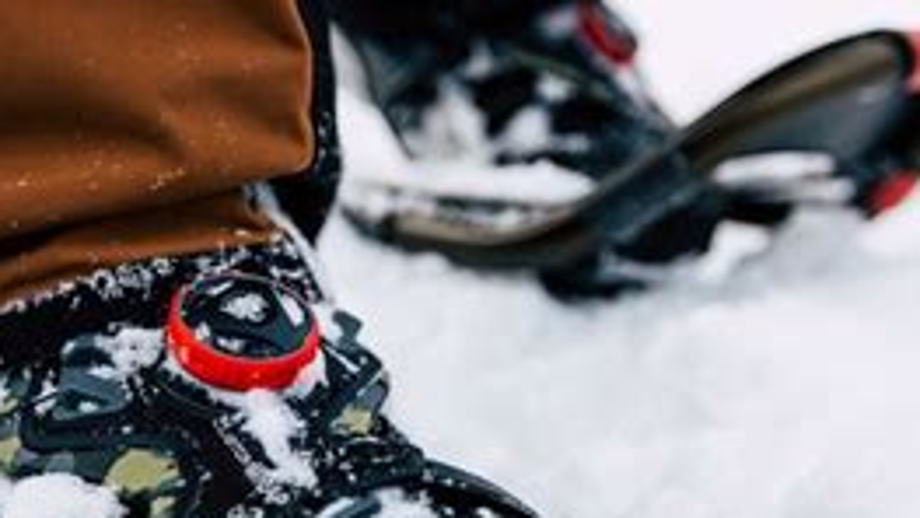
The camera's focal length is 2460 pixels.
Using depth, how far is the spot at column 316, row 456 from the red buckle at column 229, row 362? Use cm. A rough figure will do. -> 4 centimetres.
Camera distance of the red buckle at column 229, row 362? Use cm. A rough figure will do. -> 72 centimetres.
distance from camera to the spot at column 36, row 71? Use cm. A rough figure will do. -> 76 centimetres.
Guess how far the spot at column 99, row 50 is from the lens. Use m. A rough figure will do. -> 0.77 metres.
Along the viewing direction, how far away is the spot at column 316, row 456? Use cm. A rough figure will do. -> 70 centimetres.
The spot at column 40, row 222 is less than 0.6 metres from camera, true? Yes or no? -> No.
